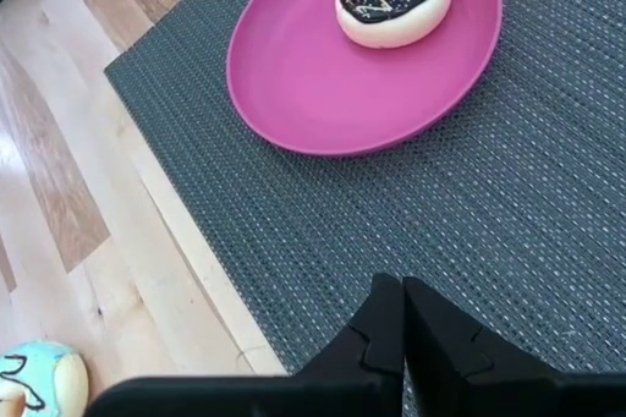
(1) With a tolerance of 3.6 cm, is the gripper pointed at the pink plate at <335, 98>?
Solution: No
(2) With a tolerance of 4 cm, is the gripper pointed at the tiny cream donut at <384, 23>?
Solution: No
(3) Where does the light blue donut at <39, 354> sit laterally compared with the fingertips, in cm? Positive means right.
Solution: -22.2
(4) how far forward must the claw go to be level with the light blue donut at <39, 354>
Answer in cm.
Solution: 11.5
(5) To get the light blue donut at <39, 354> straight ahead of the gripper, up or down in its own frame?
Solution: down
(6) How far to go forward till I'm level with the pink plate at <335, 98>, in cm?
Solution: 20.0
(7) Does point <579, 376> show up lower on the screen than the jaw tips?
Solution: Yes
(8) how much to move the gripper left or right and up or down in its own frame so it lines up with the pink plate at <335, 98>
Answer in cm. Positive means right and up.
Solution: [-3.1, 3.9]
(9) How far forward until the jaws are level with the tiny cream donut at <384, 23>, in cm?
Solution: 19.2
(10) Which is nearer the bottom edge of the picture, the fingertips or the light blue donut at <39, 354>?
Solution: The light blue donut at <39, 354>
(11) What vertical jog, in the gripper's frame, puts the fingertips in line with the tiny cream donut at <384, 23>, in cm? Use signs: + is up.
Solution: 8.6
